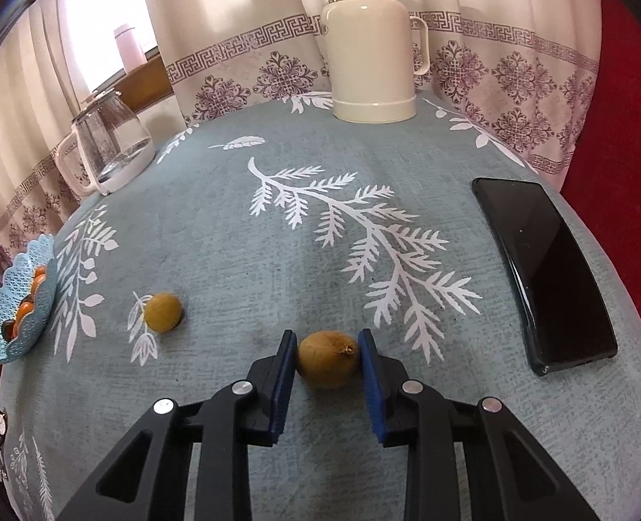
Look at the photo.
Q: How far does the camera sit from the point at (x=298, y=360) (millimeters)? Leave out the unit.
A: 109
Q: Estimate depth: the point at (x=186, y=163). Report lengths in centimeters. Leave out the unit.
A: 33.9
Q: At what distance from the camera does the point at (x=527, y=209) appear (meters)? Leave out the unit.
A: 0.158
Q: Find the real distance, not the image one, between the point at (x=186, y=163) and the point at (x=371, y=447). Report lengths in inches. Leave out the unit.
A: 15.7
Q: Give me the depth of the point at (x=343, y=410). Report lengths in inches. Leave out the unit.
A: 4.3
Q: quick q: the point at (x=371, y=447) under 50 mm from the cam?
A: No
